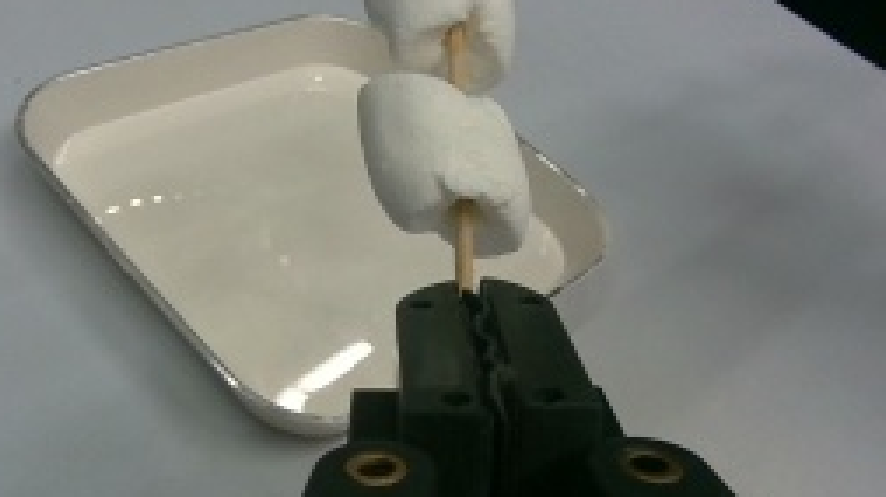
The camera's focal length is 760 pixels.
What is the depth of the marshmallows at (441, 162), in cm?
9.5
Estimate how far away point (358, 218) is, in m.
0.257
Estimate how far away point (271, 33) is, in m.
0.286
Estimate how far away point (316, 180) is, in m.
0.264
